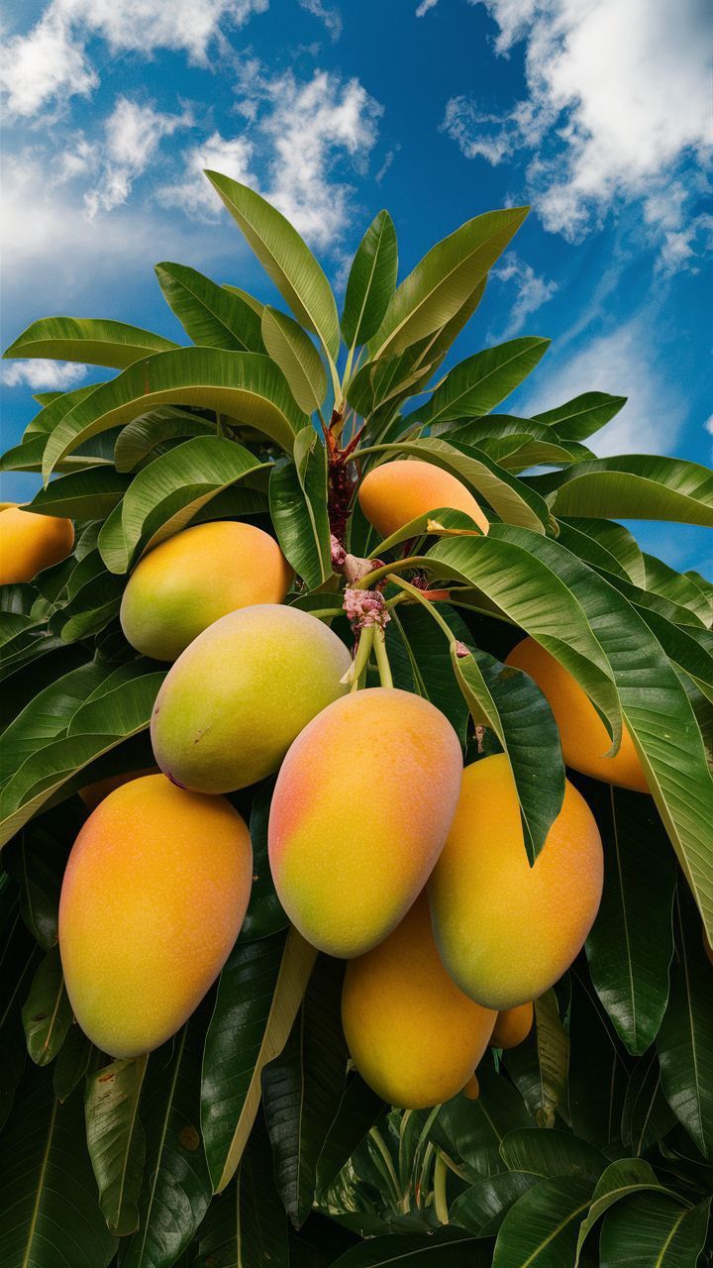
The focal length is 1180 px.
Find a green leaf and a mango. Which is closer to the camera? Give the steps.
Green leaf: at (632, 915), depth: about 59.9 cm
Mango: at (152, 909), depth: about 48.8 cm
Depths: 48.8 < 59.9
Answer: mango
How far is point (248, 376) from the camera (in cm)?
64.4
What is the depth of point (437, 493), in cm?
59.8
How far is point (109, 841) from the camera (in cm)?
51.1
